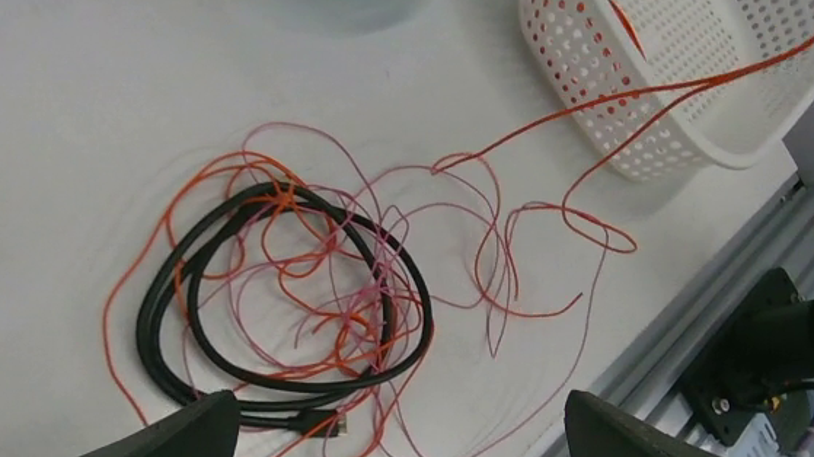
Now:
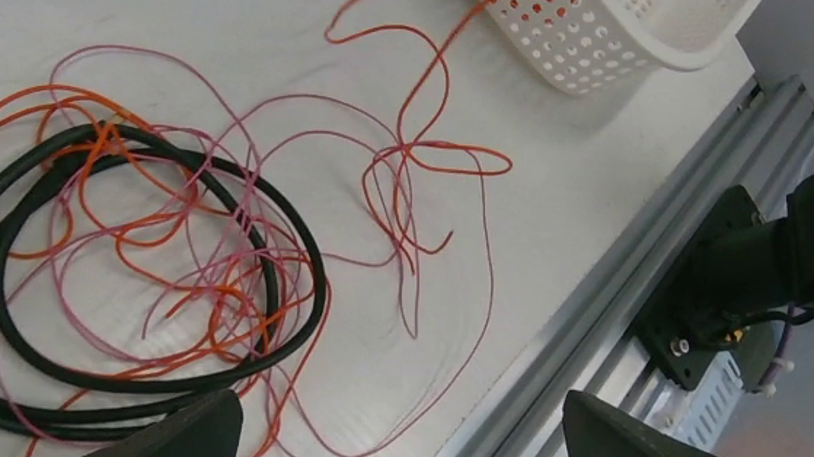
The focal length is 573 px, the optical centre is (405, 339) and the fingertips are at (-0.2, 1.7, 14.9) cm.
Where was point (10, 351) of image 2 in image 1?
[197, 347]
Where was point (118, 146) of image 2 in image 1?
[288, 199]
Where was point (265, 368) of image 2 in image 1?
[376, 384]
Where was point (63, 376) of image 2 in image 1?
[231, 370]
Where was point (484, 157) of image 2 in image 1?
[559, 228]
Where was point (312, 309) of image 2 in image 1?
[419, 341]
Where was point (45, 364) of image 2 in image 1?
[220, 360]
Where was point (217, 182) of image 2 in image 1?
[358, 234]
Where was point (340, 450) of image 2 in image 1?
out of view
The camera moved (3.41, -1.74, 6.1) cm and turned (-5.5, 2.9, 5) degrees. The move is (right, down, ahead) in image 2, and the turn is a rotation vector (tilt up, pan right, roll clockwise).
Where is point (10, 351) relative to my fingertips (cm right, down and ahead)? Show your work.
Same point in image 1: (197, 347)
Lens distortion: small
Corrected for the turn = (197, 347) rotated by (5.5, -2.9, -5) degrees = (162, 311)
Parallax in x = 162 - 10 = 152 px
Pixels from centre = 162 - 405 = -243 px
Depth = (focal length * move right - pixels from centre * move ahead) / parallax = (573 * 3.41 - (-243) * 6.1) / 152 = (1953.93 - (-1482.3)) / 152 = 3436.23 / 152 = 22.6 cm
Right of the camera: about -15.8 cm
Down from the camera: about 0.5 cm
Offset = (right, down, depth) - fingertips = (-15.8, 0.5, 22.6) - (-0.2, 1.7, 14.9) = (-15.6, -1.2, 7.7) cm
Would closing now pinch that exact spot? no
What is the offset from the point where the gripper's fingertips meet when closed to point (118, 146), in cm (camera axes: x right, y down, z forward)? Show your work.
Same point in image 1: (288, 199)
Lens distortion: small
Corrected for the turn = (288, 199) rotated by (5.5, -2.9, -5) degrees = (239, 150)
Parallax in x = 239 - 118 = 121 px
Pixels from centre = 239 - 405 = -166 px
Depth = (focal length * move right - pixels from centre * move ahead) / parallax = (573 * 3.41 - (-166) * 6.1) / 121 = (1953.93 - (-1012.6)) / 121 = 2966.53 / 121 = 24.5 cm
Right of the camera: about -12.4 cm
Down from the camera: about -8.4 cm
Offset = (right, down, depth) - fingertips = (-12.4, -8.4, 24.5) - (-0.2, 1.7, 14.9) = (-12.2, -10.1, 9.6) cm
Would closing now pinch that exact spot? no
